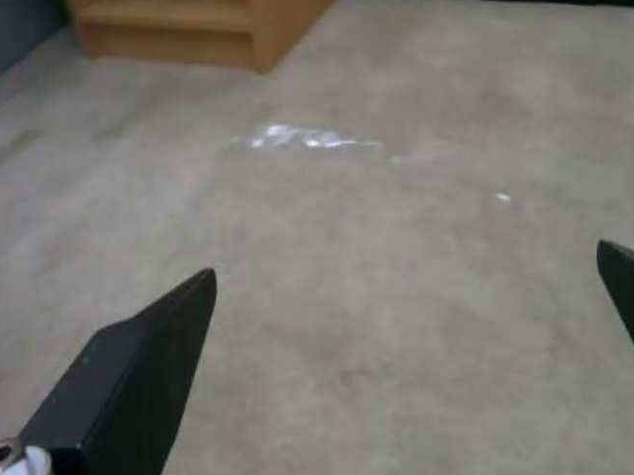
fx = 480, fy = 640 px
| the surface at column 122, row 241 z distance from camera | 558 mm |
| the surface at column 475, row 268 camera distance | 448 mm |
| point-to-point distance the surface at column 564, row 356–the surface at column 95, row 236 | 497 mm |
